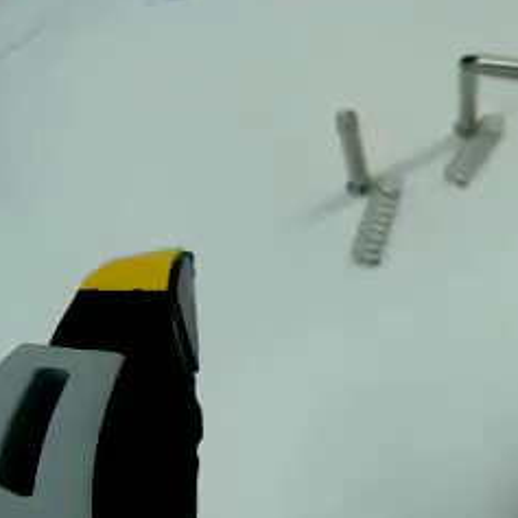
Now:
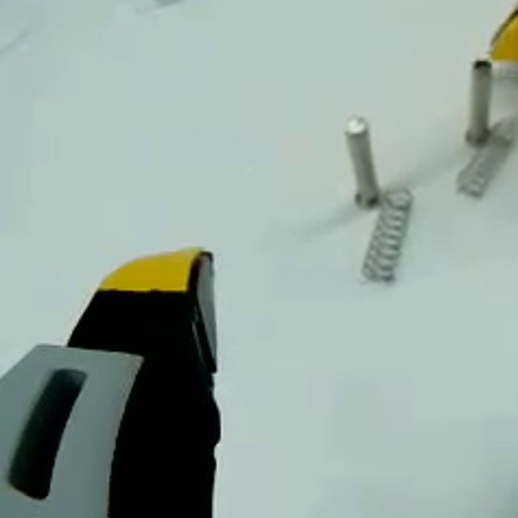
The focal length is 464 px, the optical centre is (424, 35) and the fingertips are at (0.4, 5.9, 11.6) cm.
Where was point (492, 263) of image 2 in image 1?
[476, 250]
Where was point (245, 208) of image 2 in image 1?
[243, 197]
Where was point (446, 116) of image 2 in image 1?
[437, 107]
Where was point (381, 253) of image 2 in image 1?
[370, 238]
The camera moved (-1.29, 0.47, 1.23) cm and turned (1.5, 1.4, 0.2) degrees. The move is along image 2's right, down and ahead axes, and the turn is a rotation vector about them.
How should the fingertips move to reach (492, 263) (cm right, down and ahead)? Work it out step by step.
Match in image 1: (476, 250)
Lens distortion: too large to triangulate
Depth ~ 21.3 cm
Right of the camera ~ 3.4 cm
Down from the camera ~ 11.5 cm
From the fingertips = (right, down, depth) - fingertips = (3.4, 11.5, 21.3) - (0.4, 5.9, 11.6) = (3.0, 5.6, 9.7) cm
Between the fingers? no
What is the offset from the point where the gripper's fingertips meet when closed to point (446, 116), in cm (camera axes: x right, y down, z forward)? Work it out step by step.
Match in image 1: (437, 107)
Lens distortion: small
Corrected for the turn = (437, 107) rotated by (-1.5, -1.4, -0.2) degrees = (426, 119)
Disparity in x = 426 - 446 = -20 px
Pixels from centre = 426 - 424 = 2 px
Depth = (focal length * move right - pixels from centre * move ahead) / disparity = (464 * (-1.29) - 2 * 1.23) / (-20) = (-598.56 - 2.46) / (-20) = -601.02 / (-20) = 30.1 cm
Right of the camera = (x - centre x) * depth / focal length = (446 - 424) * 30.1 / 464 = 1.4 cm
Down from the camera = (y - centre y) * depth / focal length = (116 - 35) * 30.1 / 464 = 5.3 cm
From the fingertips = (right, down, depth) - fingertips = (1.4, 5.3, 30.1) - (0.4, 5.9, 11.6) = (1.0, -0.6, 18.5) cm
Between the fingers? no
